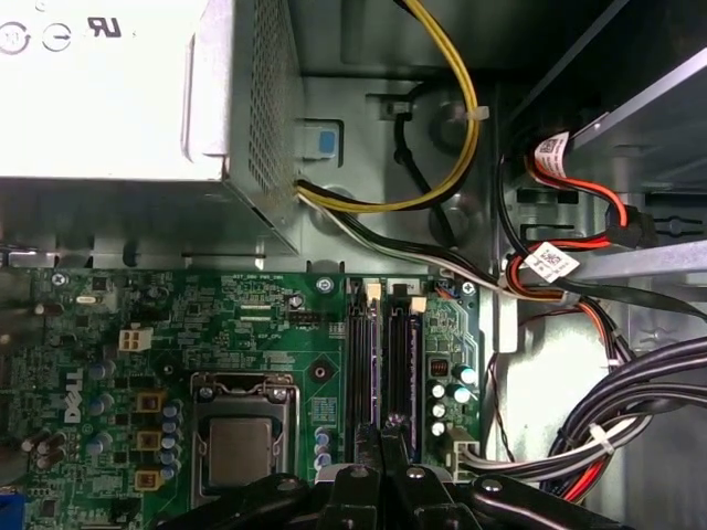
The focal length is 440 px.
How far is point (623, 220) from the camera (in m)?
0.15
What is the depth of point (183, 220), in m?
0.12
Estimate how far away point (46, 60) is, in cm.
8.1
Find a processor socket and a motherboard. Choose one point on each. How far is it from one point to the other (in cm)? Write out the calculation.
Processor socket: at (240, 446), depth: about 20.9 cm
Motherboard: at (275, 320), depth: about 21.9 cm
Gap across the image: about 6.1 cm
Depth gap = 21.9 - 20.9 = 1.0 cm
Distance = sqrt(gap across the image^2 + depth gap^2) = sqrt(6.1^2 + 1.0^2) = 6.2 cm
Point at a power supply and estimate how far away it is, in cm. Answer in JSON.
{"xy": [112, 88], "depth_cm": 8.1}
